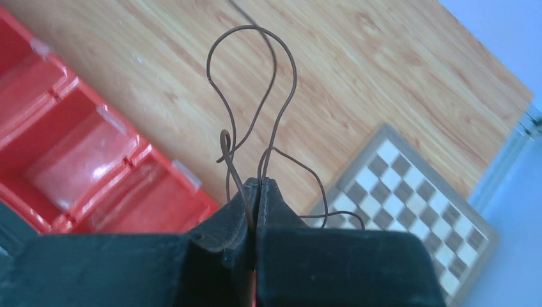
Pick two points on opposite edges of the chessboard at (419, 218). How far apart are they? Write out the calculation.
Real span ~ 29.0 cm
Opposite edges: (352, 162), (480, 270)
Span in the image = sqrt((480 - 352)**2 + (270 - 162)**2) = 167 px
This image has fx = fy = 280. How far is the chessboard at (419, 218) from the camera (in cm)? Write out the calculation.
Distance = focal length * real span / span in the image = 280 * 29.0 / 167 = 48.6 cm
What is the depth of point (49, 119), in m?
0.339
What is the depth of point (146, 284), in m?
0.030
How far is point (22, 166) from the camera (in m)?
0.364
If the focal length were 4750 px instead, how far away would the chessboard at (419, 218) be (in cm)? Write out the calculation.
Distance = focal length * real span / span in the image = 4750 * 29.0 / 167 = 824.9 cm
